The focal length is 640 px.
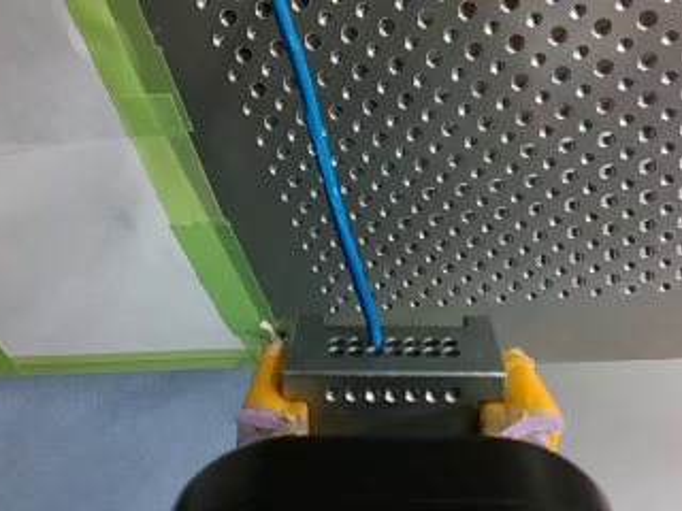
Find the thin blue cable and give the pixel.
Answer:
[331, 179]

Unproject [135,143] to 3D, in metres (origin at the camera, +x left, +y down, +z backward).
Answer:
(0.125, -0.068, -0.404)

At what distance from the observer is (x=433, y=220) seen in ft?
1.30

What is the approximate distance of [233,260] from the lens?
45.3 cm

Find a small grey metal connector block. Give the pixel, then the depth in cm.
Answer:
(395,354), 12.2 cm

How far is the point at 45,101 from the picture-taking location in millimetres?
403

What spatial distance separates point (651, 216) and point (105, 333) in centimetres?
42.6

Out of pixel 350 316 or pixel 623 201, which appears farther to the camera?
pixel 350 316

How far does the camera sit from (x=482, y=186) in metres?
0.37

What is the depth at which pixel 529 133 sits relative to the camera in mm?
340

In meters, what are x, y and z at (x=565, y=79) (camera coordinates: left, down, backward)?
(-0.113, -0.088, -0.319)

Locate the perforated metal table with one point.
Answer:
[623,160]

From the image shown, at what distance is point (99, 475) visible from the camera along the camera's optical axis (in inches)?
27.34

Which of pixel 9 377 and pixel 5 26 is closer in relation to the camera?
pixel 5 26

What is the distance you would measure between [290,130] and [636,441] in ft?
1.47

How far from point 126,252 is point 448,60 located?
27.2cm

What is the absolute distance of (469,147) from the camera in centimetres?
35.4

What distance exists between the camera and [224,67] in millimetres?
356

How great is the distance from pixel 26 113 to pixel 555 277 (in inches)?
13.55

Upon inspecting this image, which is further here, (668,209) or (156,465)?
(156,465)
